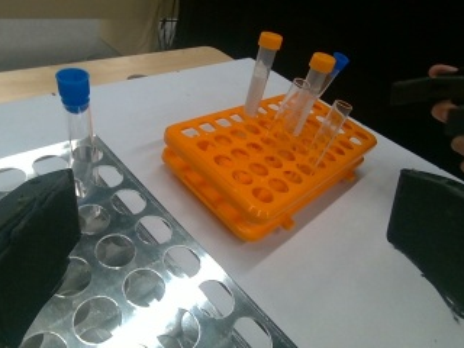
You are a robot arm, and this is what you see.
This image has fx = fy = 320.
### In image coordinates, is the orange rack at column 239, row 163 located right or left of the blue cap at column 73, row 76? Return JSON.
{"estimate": "right"}

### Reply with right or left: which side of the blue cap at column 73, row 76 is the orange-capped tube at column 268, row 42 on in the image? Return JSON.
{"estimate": "right"}

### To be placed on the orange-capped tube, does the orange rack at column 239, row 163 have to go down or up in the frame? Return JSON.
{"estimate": "up"}

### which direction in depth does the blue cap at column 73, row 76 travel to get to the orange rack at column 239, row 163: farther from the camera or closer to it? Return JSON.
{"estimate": "farther"}

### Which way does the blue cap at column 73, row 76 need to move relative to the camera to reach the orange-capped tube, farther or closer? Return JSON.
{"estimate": "farther"}

